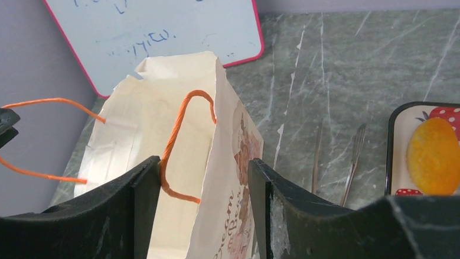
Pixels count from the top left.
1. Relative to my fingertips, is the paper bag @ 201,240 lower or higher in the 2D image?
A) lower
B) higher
A
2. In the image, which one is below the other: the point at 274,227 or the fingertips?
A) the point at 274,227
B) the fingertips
A
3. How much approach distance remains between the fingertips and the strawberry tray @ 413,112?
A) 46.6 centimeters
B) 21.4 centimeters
B
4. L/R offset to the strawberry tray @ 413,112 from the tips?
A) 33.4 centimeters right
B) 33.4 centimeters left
A
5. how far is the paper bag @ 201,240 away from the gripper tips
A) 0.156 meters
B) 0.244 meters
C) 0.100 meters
C
